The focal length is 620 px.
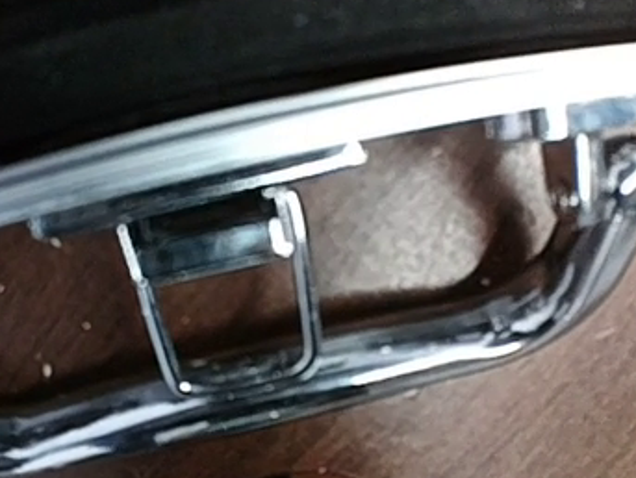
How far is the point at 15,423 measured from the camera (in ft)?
0.242

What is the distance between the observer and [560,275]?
7.7 centimetres

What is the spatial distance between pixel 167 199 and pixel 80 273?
38 millimetres

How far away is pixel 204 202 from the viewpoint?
53mm

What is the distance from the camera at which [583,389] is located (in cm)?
10.2

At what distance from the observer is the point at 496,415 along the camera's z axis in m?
0.099

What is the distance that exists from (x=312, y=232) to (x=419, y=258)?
1.6 centimetres

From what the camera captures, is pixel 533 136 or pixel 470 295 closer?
pixel 533 136

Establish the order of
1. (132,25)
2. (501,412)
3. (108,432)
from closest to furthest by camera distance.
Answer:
(132,25) → (108,432) → (501,412)

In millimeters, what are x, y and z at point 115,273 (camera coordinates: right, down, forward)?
(-28, 5, 83)

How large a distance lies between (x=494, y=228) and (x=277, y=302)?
34 mm

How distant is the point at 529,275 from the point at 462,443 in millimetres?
34

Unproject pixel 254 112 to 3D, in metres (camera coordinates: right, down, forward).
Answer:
(-0.005, -0.010, 0.049)

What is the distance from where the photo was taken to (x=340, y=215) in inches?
3.40

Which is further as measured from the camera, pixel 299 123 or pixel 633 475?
pixel 633 475

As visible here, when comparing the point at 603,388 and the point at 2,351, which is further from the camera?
the point at 603,388

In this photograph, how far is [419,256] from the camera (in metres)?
0.090

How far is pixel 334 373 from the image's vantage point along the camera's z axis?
80 mm

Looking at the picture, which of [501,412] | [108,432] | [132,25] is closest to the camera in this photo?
[132,25]

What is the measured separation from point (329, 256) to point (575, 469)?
0.065m

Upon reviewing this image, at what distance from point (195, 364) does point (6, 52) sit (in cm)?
4.9

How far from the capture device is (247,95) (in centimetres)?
4.9

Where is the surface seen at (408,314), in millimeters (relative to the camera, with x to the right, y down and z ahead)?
(13, 10, 87)
